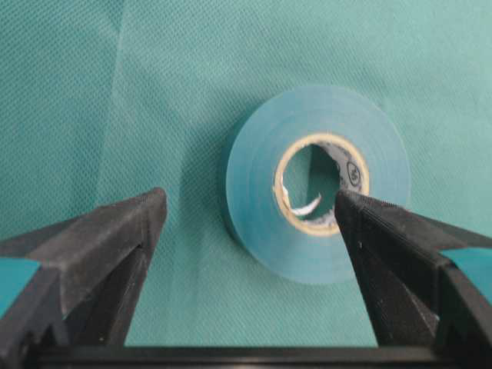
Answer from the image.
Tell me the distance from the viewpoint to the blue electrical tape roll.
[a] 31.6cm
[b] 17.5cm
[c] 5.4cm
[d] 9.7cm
[b]

